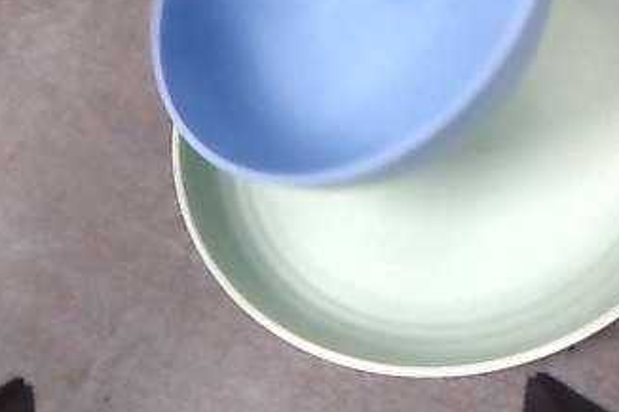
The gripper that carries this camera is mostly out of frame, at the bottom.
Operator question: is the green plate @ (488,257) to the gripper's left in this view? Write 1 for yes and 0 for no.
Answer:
0
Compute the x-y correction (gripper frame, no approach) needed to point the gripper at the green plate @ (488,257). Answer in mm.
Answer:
right: 73, down: 55
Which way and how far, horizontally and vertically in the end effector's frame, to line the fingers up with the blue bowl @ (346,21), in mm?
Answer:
right: 24, up: 20
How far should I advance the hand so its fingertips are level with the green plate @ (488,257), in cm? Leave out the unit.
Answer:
16.7
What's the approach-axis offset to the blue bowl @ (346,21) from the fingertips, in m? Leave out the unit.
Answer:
0.206
